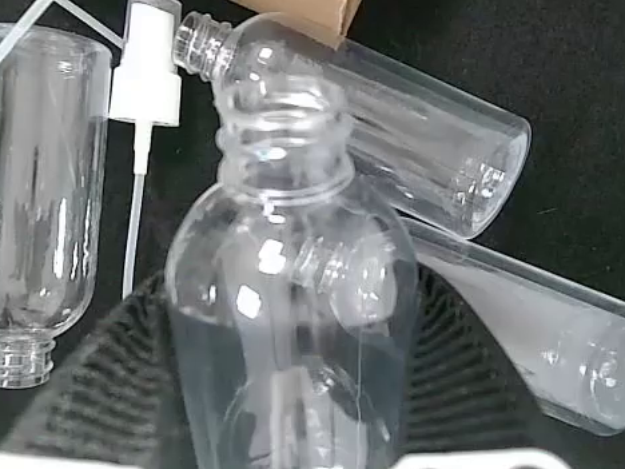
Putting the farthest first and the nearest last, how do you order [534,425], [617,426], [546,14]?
[546,14], [617,426], [534,425]

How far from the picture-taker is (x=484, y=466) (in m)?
0.08

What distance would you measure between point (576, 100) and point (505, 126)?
0.05 metres

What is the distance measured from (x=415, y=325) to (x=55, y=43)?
0.473 ft

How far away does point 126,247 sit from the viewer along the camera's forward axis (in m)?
0.21

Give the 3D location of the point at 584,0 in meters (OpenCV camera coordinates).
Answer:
(0.092, -0.079, 0.203)

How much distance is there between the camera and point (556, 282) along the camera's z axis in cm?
18.6

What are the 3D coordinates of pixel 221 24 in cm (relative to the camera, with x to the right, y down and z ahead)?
(-2.9, -6.6, 18.7)

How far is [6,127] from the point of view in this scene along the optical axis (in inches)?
7.24

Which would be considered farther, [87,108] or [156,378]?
[87,108]

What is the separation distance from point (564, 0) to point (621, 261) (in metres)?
0.09

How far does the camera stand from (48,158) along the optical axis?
7.29 inches

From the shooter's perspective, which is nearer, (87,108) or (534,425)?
(534,425)

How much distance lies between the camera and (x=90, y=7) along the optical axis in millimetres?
206

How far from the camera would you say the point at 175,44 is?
0.633 ft

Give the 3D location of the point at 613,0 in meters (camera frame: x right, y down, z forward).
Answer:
(0.102, -0.079, 0.203)

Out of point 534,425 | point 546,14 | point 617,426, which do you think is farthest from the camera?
point 546,14

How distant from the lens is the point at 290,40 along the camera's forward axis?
0.591 ft

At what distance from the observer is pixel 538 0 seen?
0.20m

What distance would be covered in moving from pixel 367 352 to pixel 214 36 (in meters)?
0.12

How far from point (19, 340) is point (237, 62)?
0.350 ft

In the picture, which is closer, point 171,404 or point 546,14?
point 171,404

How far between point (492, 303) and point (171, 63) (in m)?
0.12
